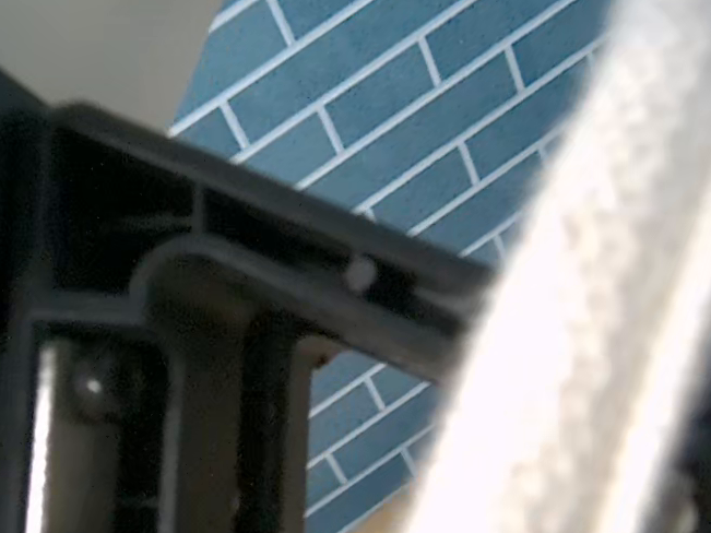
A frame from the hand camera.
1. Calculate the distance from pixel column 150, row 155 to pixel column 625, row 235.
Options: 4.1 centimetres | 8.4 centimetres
4.1 centimetres
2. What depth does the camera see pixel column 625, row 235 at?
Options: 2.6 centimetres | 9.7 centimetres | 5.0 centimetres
5.0 centimetres
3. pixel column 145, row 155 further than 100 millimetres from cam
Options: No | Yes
No
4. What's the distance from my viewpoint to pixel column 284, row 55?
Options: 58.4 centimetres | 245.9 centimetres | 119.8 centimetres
58.4 centimetres
